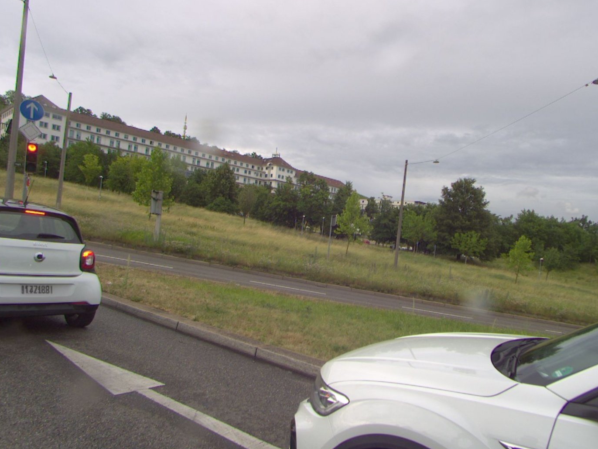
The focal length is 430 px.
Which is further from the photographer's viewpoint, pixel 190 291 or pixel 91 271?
pixel 190 291

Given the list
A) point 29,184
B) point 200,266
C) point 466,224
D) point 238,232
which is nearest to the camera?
point 200,266

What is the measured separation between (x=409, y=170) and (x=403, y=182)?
1.31 m

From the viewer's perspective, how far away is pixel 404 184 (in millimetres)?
42236

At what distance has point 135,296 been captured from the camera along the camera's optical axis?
8207 millimetres

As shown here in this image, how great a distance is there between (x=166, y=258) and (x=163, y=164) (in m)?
26.8

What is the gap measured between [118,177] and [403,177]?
53.5m

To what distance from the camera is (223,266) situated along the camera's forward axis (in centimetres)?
2055

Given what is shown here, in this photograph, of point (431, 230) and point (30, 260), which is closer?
point (30, 260)

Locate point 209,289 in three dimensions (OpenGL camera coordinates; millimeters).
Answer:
(-2287, -1616, -11282)

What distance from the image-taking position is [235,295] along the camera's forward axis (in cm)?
1070

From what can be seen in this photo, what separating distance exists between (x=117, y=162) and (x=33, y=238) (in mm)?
79154

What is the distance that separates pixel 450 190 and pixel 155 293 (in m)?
75.0

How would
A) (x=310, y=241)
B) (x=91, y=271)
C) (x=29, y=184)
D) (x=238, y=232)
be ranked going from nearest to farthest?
1. (x=91, y=271)
2. (x=238, y=232)
3. (x=310, y=241)
4. (x=29, y=184)

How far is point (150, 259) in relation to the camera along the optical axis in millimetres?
19244

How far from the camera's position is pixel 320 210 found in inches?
3143

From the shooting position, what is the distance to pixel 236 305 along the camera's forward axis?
858cm

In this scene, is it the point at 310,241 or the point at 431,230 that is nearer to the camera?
the point at 310,241

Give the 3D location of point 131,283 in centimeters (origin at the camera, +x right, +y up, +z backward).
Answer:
(-383, -130, -1023)

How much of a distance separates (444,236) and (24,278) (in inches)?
2899

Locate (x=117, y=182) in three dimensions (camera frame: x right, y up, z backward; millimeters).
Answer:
(-30744, 6798, -76991)

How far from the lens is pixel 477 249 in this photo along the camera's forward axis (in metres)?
67.3

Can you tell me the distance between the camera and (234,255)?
21.6 metres
